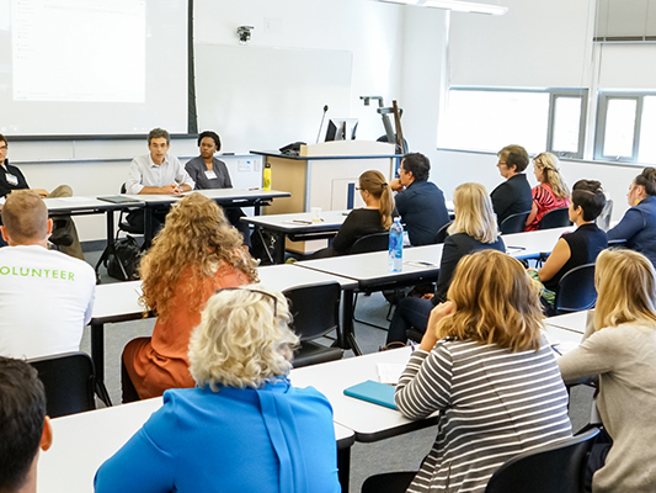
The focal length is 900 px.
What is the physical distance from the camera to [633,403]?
2628 mm

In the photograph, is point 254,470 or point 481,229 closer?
point 254,470

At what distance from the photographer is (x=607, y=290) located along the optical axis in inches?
106

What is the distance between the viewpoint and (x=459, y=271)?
2.56 meters

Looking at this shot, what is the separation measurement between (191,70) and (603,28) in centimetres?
417

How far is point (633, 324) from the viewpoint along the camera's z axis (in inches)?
104

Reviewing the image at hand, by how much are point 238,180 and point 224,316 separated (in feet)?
26.4

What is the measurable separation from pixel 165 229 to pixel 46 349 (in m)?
0.60

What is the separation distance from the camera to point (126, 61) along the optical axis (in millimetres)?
8548

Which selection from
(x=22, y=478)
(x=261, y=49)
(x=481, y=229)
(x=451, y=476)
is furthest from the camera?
(x=261, y=49)

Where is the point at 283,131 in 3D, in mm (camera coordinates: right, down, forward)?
(-489, -1271, 9952)

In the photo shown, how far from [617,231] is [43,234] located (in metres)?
3.33

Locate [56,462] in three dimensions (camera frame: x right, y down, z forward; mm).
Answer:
(-669, 531, 2215)

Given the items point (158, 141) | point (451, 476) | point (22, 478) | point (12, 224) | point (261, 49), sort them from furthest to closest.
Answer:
point (261, 49)
point (158, 141)
point (12, 224)
point (451, 476)
point (22, 478)

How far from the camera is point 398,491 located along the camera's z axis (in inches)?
101

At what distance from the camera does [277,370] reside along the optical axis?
1.82m

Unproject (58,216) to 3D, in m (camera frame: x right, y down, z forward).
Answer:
(-2.02, -0.23, 6.74)

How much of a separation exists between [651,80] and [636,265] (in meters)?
6.74

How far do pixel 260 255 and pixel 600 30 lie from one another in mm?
4374

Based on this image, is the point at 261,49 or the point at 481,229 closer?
the point at 481,229

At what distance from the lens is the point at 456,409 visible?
239 centimetres

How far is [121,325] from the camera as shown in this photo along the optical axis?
610 centimetres

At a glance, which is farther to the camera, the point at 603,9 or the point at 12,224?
the point at 603,9
